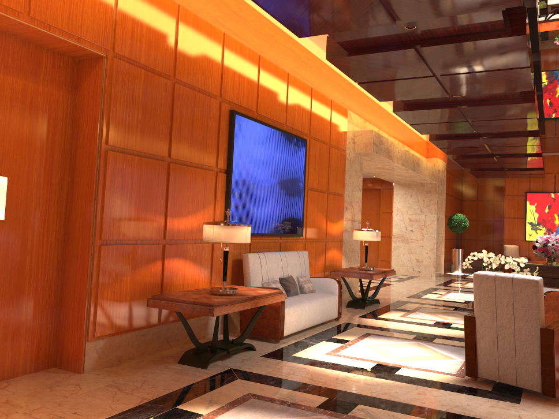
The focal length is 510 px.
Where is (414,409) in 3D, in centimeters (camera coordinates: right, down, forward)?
(97, 144, 371)

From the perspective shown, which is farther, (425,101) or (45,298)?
(425,101)

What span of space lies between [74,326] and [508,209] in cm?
1727

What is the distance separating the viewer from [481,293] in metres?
4.34

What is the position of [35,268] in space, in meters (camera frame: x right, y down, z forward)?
(-1.97, 0.47, 4.17)

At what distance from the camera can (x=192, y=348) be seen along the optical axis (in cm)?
480

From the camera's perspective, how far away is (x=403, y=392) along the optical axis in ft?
13.4

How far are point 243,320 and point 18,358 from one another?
2364 mm

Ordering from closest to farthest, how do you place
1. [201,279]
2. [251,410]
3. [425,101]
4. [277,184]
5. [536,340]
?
[251,410]
[536,340]
[201,279]
[277,184]
[425,101]

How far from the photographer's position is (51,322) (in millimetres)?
4315

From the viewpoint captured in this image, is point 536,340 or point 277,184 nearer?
point 536,340

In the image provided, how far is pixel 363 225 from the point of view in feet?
58.2

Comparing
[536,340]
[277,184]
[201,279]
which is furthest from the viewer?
[277,184]

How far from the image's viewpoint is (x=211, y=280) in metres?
5.69

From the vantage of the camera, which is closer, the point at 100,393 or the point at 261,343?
the point at 100,393

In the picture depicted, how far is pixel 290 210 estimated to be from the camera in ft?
23.7

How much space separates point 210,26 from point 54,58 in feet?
6.06

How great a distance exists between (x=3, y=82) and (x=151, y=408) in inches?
104

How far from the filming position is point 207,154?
5.53m

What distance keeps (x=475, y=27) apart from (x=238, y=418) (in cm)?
430

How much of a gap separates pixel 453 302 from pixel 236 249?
17.1ft

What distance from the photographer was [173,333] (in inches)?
205

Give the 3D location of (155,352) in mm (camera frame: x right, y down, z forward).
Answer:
(-1196, 1377, 4973)
